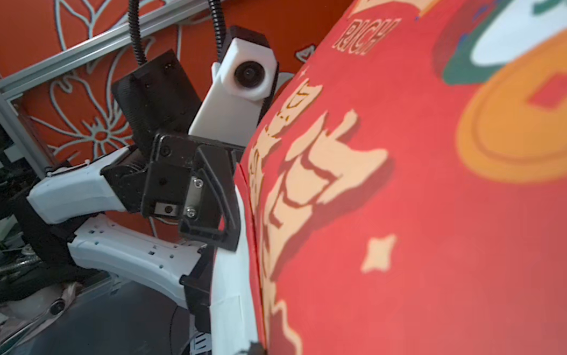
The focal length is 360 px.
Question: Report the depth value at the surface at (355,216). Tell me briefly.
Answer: Estimated at 83 mm.

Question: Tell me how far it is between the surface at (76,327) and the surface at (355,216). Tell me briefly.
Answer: Straight line: 805 mm.

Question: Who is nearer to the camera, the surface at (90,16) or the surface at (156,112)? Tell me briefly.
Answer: The surface at (156,112), by the look of it.

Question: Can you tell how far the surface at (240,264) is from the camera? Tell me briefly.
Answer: That's 218 mm.

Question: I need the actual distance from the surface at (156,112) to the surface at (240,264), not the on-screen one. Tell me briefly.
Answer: Looks like 174 mm.

